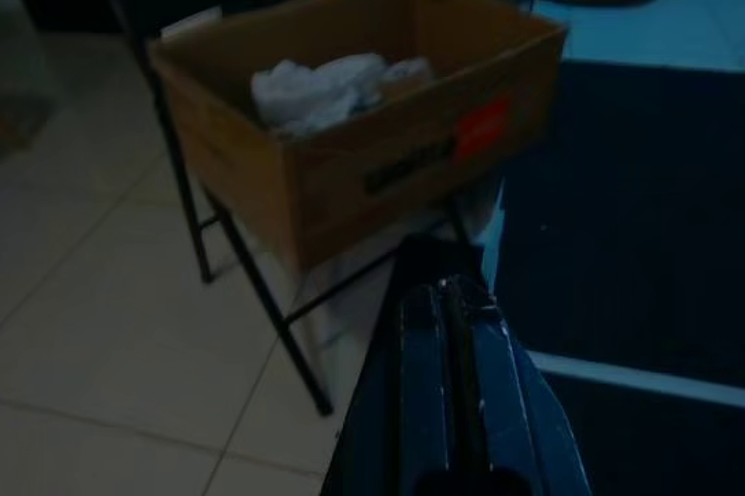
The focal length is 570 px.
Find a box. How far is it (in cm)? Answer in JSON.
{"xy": [317, 192], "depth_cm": 56.6}
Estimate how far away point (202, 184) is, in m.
0.740
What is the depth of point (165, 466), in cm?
87.0
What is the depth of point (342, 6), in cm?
83.8
